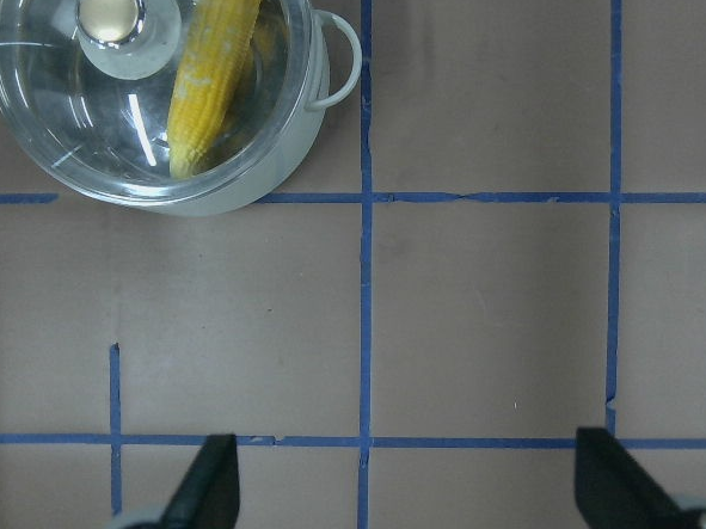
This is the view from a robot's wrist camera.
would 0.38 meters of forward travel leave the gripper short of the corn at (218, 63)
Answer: nope
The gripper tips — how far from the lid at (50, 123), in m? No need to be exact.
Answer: Something like 0.39 meters.
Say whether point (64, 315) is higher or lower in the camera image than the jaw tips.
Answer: In the camera image, point (64, 315) appears higher than the jaw tips.
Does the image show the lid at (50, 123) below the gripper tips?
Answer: Nope.
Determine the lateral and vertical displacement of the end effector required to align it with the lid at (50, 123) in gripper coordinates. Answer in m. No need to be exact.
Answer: Shift 0.25 meters left and 0.12 meters up.
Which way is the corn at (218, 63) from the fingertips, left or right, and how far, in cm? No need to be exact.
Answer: About 13 centimeters left, I think.
